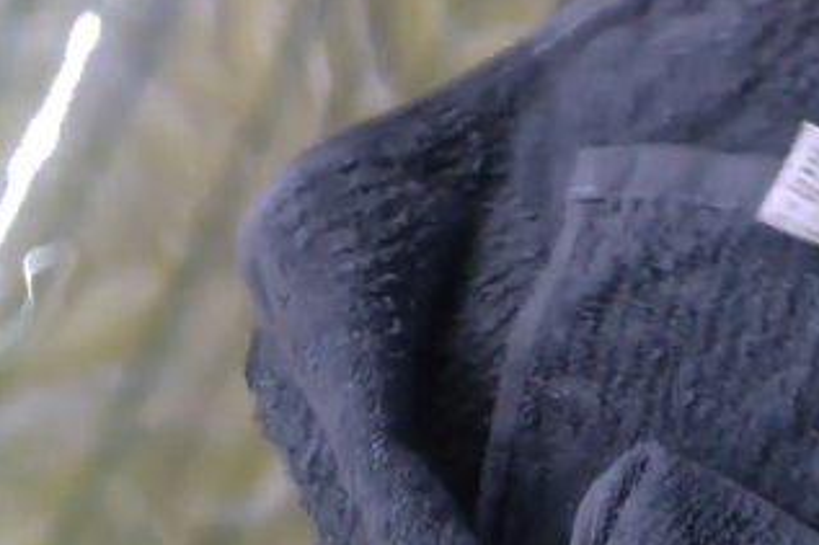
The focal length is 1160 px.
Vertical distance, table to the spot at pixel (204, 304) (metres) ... 0.000
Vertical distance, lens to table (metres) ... 0.318
